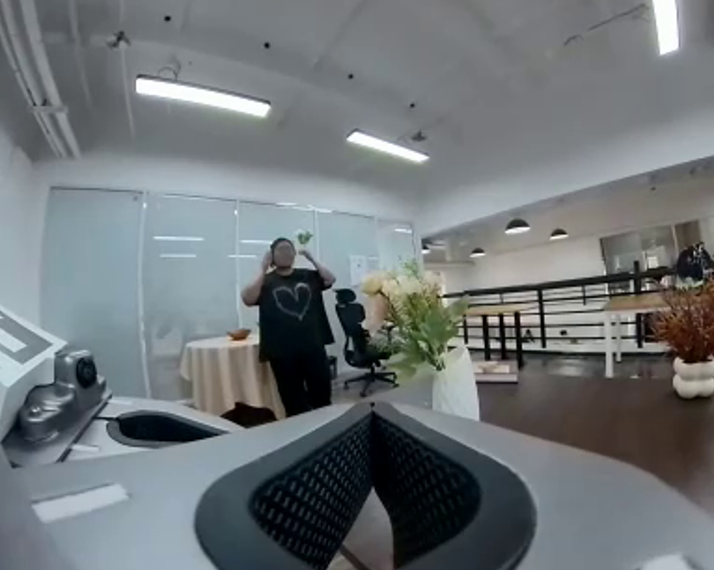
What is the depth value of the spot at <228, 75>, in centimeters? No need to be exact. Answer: About 251 centimeters
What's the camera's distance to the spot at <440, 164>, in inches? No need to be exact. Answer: About 180 inches
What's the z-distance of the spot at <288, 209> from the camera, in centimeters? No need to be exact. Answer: About 363 centimeters
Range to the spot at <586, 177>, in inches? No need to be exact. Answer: About 106 inches
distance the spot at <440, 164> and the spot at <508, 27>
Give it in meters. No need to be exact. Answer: About 2.61 meters
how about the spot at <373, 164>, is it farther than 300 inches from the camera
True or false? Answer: False
